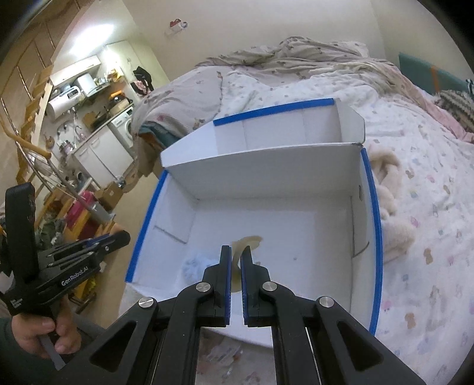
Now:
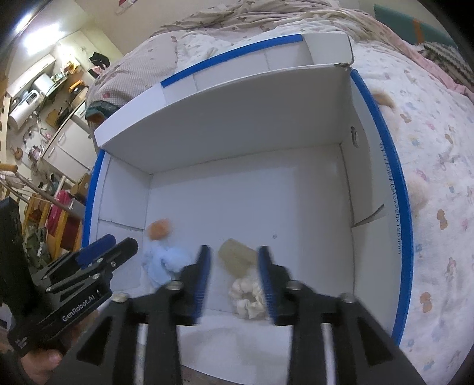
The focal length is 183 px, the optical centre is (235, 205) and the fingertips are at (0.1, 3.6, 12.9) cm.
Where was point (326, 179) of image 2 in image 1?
[337, 222]
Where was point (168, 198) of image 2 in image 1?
[213, 221]
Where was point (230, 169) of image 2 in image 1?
[265, 207]
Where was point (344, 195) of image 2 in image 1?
[349, 235]
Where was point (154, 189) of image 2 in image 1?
[200, 212]
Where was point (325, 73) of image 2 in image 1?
[344, 149]
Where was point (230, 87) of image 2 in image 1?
[274, 151]
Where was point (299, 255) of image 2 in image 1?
[309, 276]
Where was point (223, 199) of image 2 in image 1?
[258, 228]
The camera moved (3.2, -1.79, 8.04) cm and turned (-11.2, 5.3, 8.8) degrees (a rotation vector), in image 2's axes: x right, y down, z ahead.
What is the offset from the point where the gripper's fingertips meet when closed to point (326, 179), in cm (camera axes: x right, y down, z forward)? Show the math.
In image 1: (337, 222)
Lens distortion: too large to triangulate
Depth ≈ 20.2 cm
Right of the camera ≈ 11.0 cm
Down from the camera ≈ -3.2 cm
From the fingertips = (right, down, depth) − fingertips = (11.0, -3.2, 20.2) − (0.1, 3.6, 12.9) = (10.9, -6.8, 7.3) cm
Between the fingers? no
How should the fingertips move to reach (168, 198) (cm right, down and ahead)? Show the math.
In image 1: (213, 221)
Lens distortion: too large to triangulate
Depth ≈ 29.4 cm
Right of the camera ≈ -11.4 cm
Down from the camera ≈ -1.2 cm
From the fingertips = (right, down, depth) − fingertips = (-11.4, -1.2, 29.4) − (0.1, 3.6, 12.9) = (-11.5, -4.8, 16.5) cm
Between the fingers? no
